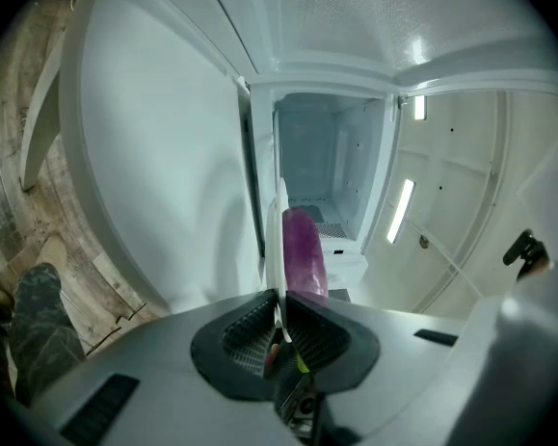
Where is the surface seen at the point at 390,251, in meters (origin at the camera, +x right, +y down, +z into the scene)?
(2.908, 0.779, 3.208)

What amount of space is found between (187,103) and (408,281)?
4.14m

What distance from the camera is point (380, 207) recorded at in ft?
0.82

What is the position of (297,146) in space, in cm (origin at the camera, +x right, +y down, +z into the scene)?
(5.8, -24.3, 42.7)

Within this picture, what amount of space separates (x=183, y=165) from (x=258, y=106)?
15.7 centimetres

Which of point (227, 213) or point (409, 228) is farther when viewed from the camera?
point (409, 228)

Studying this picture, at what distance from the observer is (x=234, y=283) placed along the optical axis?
18.1cm

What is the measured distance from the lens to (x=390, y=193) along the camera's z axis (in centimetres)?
345.9

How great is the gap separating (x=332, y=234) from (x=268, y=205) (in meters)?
0.17

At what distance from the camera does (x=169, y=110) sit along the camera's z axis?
0.208 feet

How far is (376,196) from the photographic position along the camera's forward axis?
0.24 m

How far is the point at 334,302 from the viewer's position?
0.08m

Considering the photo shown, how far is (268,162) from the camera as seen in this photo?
0.710ft

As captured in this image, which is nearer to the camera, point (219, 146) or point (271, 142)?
point (219, 146)

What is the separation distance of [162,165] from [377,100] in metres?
0.29

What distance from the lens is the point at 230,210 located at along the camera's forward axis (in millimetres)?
176

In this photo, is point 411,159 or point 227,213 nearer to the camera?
point 227,213

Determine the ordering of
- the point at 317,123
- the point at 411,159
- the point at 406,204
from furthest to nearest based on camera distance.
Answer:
1. the point at 411,159
2. the point at 406,204
3. the point at 317,123

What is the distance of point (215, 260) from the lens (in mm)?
134

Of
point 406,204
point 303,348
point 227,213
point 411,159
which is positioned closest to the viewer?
point 303,348

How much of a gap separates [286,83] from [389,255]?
4359mm

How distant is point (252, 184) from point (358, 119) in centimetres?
26.9

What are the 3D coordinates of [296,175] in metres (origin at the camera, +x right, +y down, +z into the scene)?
(0.059, -0.161, 0.475)
